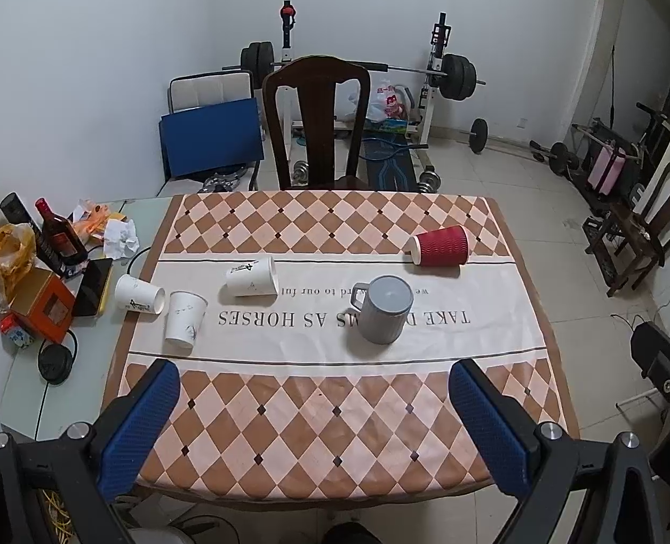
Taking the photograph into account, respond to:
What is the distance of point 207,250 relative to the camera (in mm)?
654

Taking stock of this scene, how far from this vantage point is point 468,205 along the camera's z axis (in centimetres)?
79.3

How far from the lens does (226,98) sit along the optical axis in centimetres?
121.7

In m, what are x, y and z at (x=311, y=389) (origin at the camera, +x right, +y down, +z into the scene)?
(-0.035, 0.184, 0.490)

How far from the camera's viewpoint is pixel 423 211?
0.764 m

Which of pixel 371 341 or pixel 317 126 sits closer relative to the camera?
pixel 371 341

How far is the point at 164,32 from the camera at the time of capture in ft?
3.156

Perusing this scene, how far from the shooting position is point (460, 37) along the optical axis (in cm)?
174.3

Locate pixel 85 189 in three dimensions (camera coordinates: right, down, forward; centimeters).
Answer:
(-69.5, -23.0, 70.4)

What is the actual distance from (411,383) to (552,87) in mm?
2811

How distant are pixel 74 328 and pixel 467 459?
0.763 meters

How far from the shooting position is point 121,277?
1.689 ft

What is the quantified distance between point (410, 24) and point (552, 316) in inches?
77.79

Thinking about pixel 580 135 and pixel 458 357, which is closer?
pixel 458 357

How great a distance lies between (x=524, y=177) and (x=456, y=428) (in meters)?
2.372

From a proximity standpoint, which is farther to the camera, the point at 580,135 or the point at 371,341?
the point at 580,135

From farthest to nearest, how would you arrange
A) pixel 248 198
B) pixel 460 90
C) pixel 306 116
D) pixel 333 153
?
1. pixel 460 90
2. pixel 333 153
3. pixel 306 116
4. pixel 248 198

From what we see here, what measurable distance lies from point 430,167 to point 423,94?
20.76 inches

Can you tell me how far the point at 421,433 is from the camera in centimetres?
45.1

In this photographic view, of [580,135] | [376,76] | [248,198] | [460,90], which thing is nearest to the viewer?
[248,198]

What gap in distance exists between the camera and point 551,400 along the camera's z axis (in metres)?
0.478

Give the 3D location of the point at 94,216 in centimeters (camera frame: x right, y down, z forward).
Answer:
(-60.5, -14.0, 66.2)

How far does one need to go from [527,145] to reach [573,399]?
224.3 cm
